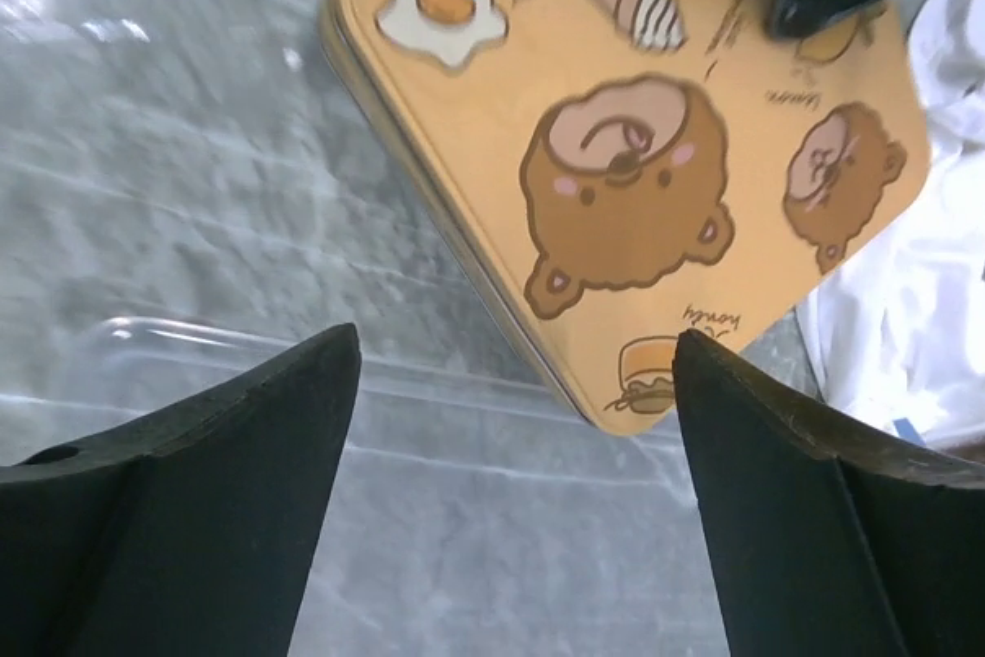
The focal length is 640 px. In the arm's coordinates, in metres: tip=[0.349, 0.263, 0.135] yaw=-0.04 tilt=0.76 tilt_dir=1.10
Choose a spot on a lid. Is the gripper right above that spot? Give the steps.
Lid: pixel (654, 171)
Going straight down, the gripper lands at: (417, 254)
Offset right in the picture ≈ 0.068 m
Offset up in the picture ≈ 0.034 m
Picture right, in the arm's axes = (cos(yaw), sin(yaw)) = (cos(-0.04), sin(-0.04)) = (0.999, -0.040)
Picture up, in the arm's axes = (-sin(yaw), cos(yaw)) = (0.040, 0.999)
Move = offset right · picture right + offset up · picture up = 0.068 · (0.999, -0.040) + 0.034 · (0.040, 0.999) = (0.069, 0.031) m
Goal = tip + move = (0.349, 0.263) + (0.069, 0.031) = (0.418, 0.294) m
Length of the move = √(0.069² + 0.031²) = 0.076 m
Lined up (within 0.02 m)? 0.076 ≥ 0.02, so no
